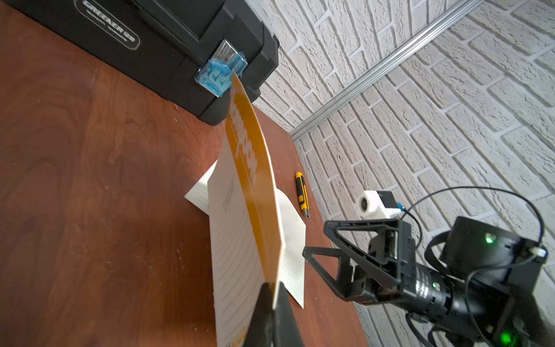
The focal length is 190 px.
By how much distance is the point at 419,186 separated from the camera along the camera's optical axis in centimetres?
55.0

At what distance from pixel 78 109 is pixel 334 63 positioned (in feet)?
2.16

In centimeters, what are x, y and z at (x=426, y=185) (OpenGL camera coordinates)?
(42.6, -1.8, -54.0)

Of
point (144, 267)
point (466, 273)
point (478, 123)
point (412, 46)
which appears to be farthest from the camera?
point (412, 46)

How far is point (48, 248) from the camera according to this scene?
150 millimetres

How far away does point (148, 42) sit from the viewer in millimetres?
247

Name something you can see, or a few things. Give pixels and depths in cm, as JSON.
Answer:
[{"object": "orange cover", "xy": [249, 168], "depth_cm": 13.2}]

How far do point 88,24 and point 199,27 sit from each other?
120 mm

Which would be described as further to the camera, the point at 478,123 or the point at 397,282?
the point at 478,123

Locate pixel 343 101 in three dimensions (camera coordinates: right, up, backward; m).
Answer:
(0.268, 0.278, -0.743)

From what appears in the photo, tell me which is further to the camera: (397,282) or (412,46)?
(412,46)

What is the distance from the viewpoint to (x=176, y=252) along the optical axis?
0.22 m

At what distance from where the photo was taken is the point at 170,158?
0.911 feet

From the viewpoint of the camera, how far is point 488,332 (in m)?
0.21

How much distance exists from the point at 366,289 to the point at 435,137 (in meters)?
0.53

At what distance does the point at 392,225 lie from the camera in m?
0.22

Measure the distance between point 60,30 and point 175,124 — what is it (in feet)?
0.48

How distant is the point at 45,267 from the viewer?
145 mm
